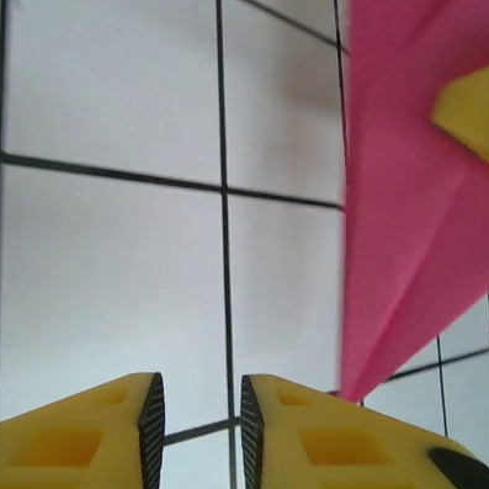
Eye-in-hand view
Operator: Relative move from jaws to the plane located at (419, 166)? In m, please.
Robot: right 0.080 meters, up 0.010 meters, forward 0.100 meters
